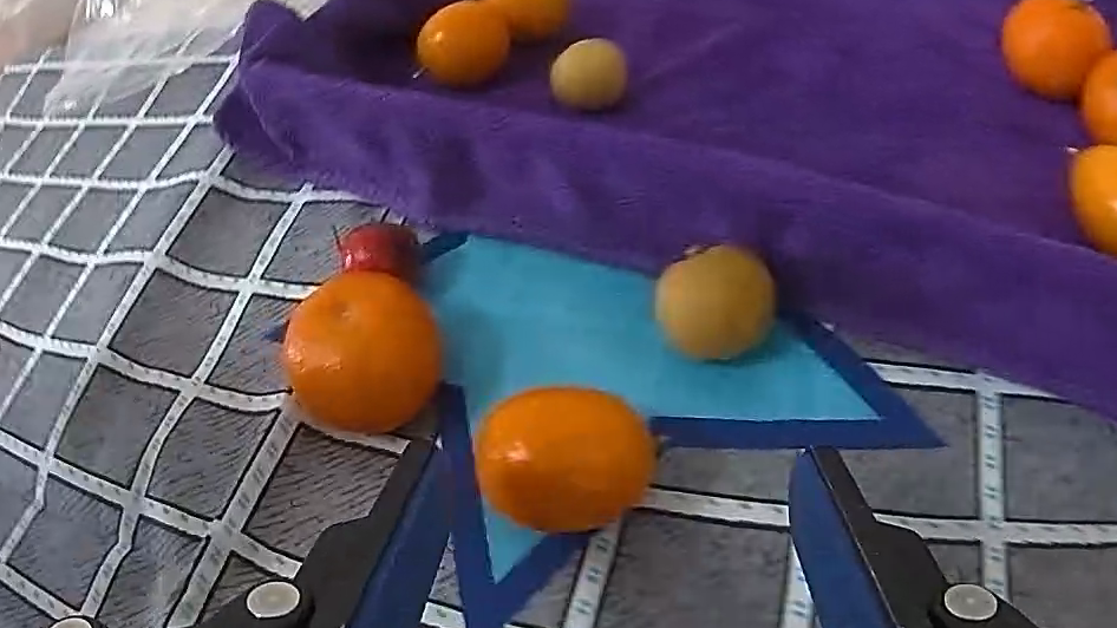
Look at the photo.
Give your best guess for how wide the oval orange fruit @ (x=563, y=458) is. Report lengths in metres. Approximately 0.036 m.
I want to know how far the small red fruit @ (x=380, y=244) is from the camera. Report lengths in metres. Approximately 0.186 m.
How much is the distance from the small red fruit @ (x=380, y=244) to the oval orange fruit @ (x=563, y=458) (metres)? Approximately 0.084 m.
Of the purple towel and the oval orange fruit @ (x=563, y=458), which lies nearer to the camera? The oval orange fruit.
